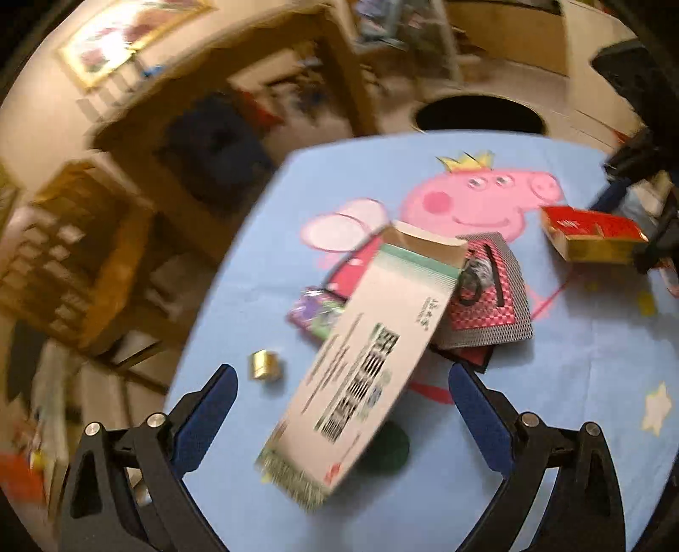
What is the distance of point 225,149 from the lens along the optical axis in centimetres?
107.2

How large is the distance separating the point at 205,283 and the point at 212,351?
963 mm

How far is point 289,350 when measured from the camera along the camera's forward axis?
176mm

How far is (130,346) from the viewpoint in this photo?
1074 millimetres

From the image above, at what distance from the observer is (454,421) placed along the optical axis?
0.119 metres

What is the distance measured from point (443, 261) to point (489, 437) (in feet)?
0.251

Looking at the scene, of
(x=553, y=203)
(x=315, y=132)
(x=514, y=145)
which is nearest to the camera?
(x=553, y=203)

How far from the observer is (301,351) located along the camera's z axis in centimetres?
17.2

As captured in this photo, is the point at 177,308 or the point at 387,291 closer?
the point at 387,291

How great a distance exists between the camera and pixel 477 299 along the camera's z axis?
0.406 feet

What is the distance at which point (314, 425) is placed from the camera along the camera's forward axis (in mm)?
106

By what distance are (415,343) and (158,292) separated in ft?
4.252

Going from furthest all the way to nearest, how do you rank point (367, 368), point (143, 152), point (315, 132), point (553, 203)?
point (315, 132) > point (143, 152) > point (553, 203) > point (367, 368)

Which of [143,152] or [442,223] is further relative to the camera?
[143,152]

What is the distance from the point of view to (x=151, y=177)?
0.484m

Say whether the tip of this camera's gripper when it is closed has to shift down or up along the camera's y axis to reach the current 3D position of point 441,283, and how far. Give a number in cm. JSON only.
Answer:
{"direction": "up", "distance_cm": 3.9}

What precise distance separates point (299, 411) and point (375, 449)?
0.167ft

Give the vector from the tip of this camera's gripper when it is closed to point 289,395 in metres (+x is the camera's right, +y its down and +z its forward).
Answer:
(-0.034, 0.032, 0.029)

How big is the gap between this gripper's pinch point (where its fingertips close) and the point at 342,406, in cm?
3.0

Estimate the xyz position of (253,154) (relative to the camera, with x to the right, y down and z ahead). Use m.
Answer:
(-0.470, -0.745, 1.203)

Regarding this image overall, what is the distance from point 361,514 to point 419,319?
0.117 metres

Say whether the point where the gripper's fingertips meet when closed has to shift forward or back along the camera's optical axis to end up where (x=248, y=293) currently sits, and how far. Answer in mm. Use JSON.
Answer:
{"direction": "forward", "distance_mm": 85}

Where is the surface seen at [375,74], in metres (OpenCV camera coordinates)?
(0.236, -1.505, 1.306)

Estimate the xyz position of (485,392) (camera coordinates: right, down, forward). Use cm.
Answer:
(5.2, 3.6, 7.8)

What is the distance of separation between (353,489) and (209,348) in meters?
0.162

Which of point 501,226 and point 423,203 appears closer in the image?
point 501,226

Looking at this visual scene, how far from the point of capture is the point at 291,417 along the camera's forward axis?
0.112m
